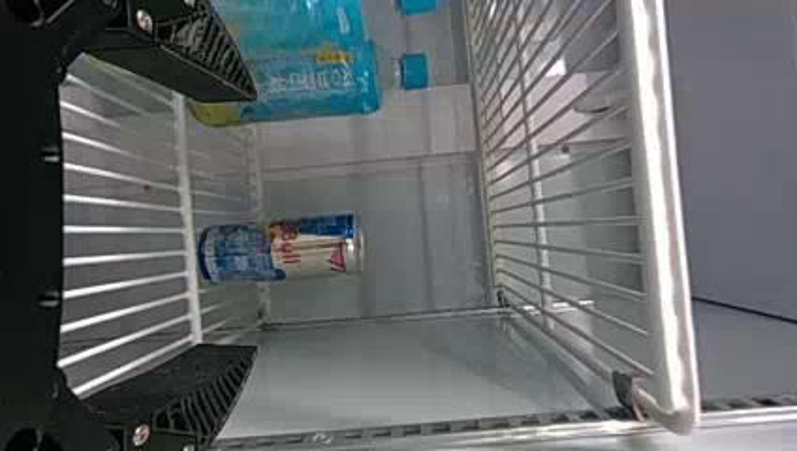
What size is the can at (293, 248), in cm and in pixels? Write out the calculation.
Actual size ≈ 13.3 cm
Edges: (200, 257), (363, 242)
Apparent size = √((363 - 200)² + (257 - 242)²) = 164 px
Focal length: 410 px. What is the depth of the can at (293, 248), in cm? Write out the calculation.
Depth = focal length × actual size / apparent size = 410 × 13.3 / 164 = 33.2 cm
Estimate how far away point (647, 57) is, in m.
0.158
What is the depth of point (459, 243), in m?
0.507
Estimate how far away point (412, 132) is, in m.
0.498
